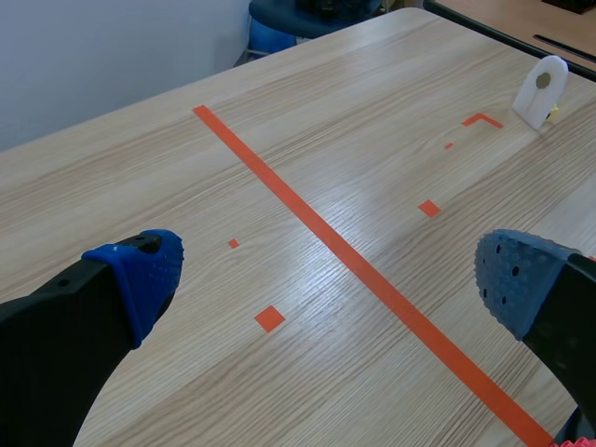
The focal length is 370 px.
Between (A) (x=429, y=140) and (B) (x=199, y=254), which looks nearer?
(B) (x=199, y=254)

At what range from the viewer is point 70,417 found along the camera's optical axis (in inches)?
2.87

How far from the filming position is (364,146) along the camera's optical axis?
46.8cm

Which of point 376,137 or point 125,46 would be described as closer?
point 376,137

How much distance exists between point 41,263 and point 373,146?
1.285 ft

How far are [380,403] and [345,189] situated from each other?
0.229 meters

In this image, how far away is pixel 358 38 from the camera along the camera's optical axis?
65.6 cm

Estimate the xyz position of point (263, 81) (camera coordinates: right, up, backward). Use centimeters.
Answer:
(-5.8, 23.0, -56.0)

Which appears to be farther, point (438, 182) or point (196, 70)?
point (196, 70)

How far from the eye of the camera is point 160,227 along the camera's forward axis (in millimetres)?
383

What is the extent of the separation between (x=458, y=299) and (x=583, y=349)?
276 millimetres

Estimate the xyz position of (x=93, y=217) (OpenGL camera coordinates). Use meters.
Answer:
(-0.222, 0.015, -0.389)

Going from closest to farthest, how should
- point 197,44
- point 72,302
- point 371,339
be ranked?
point 72,302 < point 371,339 < point 197,44

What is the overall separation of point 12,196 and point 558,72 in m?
0.661

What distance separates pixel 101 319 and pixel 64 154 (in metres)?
0.457

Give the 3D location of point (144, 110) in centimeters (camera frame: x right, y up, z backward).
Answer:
(-21.8, 16.9, -50.8)

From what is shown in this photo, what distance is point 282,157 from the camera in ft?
1.485

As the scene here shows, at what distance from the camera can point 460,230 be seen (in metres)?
0.387

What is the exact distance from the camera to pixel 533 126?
50.0 centimetres

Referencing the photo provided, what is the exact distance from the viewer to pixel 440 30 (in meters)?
0.686

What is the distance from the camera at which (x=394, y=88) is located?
0.556 metres

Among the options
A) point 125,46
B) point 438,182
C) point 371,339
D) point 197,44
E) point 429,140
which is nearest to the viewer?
point 371,339

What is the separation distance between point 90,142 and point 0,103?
494mm
